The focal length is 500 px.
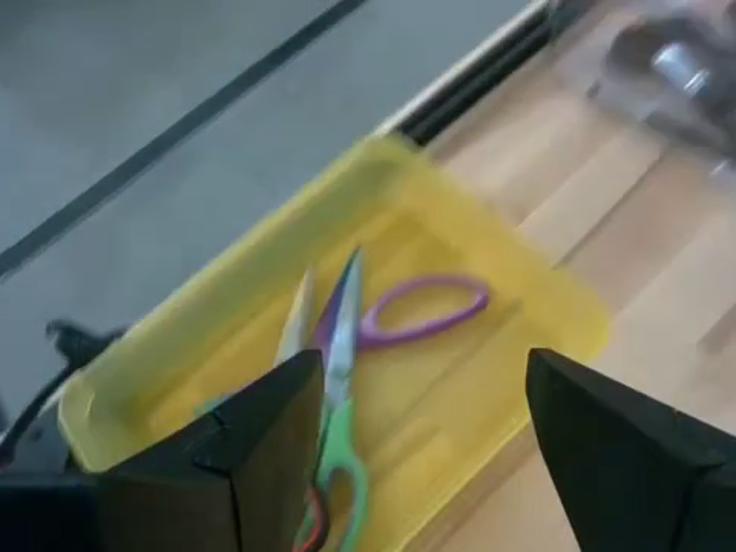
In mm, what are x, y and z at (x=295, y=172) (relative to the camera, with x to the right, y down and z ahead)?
(-211, -301, 1455)

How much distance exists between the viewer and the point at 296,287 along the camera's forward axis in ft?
1.153

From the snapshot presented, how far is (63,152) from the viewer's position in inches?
65.44

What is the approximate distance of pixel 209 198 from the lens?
1.478m

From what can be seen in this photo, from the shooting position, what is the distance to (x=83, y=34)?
73.99 inches

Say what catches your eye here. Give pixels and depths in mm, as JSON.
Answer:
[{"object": "yellow tray", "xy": [531, 276], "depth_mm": 299}]

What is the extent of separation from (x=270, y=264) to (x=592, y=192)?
0.228 meters

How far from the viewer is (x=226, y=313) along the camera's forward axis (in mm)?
332

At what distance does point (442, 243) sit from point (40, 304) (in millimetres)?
1475

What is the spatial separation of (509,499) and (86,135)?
1828 mm

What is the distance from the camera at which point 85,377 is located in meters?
0.290

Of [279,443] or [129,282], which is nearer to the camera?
[279,443]

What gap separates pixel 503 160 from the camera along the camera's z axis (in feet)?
1.201

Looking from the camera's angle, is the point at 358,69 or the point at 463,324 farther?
the point at 358,69

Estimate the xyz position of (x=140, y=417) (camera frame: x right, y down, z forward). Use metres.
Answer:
(-0.149, 0.093, 0.327)

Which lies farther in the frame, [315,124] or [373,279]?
[315,124]

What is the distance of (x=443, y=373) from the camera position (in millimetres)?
312

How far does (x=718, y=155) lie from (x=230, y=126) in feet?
4.785
